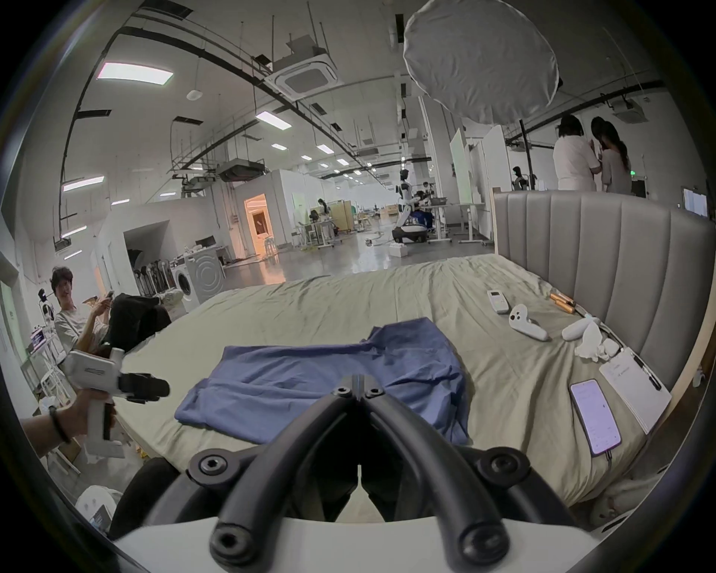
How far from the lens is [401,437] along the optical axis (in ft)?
0.204

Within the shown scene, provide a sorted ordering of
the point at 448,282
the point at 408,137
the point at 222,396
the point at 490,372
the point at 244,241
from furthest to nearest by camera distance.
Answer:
the point at 244,241
the point at 408,137
the point at 448,282
the point at 222,396
the point at 490,372

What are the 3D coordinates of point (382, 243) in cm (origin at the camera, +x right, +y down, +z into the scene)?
(55.9, -102.5, 489.0)

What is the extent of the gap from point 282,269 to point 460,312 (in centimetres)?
428.6

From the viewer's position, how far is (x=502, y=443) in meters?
0.211

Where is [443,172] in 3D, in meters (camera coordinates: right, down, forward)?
(2.330, -3.092, 4.930)

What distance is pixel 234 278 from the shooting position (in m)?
4.711

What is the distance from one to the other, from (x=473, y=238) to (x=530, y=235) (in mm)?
3430

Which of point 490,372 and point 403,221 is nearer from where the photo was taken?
point 490,372

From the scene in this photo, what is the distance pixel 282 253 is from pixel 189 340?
6.290m

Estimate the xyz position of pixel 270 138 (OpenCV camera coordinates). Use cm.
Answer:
(-329.7, -552.5, 623.0)

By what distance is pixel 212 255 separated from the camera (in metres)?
2.524

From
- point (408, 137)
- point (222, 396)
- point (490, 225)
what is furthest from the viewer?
point (408, 137)

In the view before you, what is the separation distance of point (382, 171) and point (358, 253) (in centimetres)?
438.1

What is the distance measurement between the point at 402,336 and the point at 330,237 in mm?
6269

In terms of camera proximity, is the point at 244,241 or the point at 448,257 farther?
the point at 244,241

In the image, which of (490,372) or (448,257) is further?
(448,257)

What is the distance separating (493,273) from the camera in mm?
800

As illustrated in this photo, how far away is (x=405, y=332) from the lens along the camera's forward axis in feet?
1.732

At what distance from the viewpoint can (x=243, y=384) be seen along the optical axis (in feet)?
1.413

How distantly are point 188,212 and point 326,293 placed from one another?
8.014 m

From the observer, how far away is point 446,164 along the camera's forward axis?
484.3 centimetres

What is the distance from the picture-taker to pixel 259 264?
569.3 centimetres
